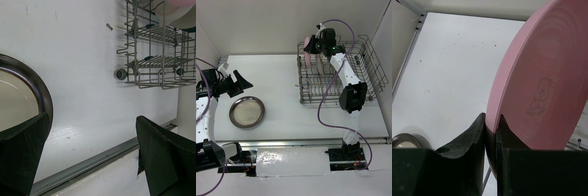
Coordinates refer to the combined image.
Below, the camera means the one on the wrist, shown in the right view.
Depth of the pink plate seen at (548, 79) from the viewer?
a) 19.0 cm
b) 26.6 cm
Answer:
a) 19.0 cm
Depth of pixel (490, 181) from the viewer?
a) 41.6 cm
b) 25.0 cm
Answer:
a) 41.6 cm
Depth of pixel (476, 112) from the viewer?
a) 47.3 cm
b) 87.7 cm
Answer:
a) 47.3 cm
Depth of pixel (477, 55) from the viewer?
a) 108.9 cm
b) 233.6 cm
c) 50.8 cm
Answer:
c) 50.8 cm
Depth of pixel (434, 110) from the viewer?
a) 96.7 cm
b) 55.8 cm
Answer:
b) 55.8 cm
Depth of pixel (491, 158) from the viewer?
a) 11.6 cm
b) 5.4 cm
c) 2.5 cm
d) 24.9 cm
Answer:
a) 11.6 cm
